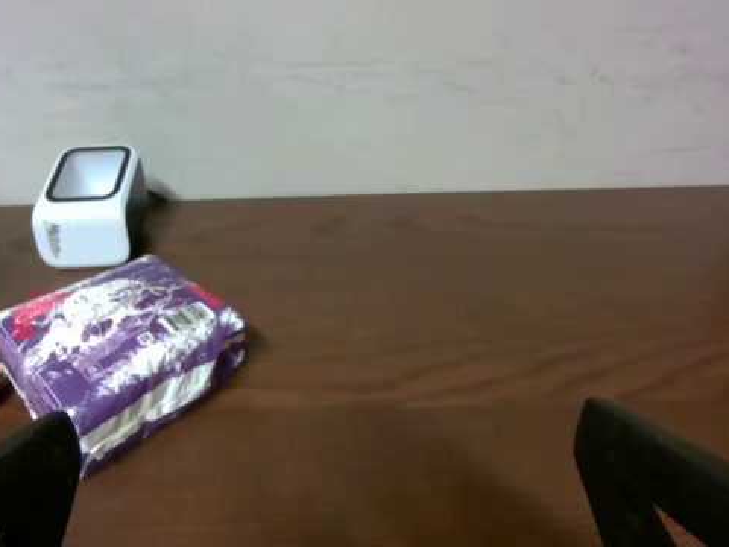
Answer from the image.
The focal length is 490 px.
fingers to the purple-and-white packet at x=120, y=347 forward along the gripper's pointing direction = 0.165 m
the barcode at x=192, y=313 from gripper fingertips = 0.230 m
gripper lateral delta to the purple-and-white packet at x=120, y=347 = left by 0.113 m
